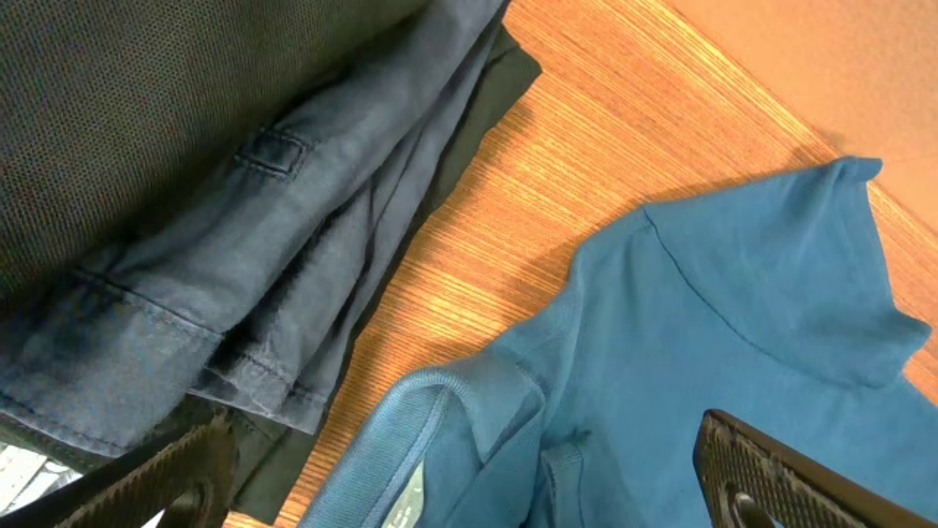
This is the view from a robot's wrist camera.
1. fingertips to the small pale label under 4 inches?
nope
2. fingertips to the blue cloth at 721,310 under 7.7 inches?
nope
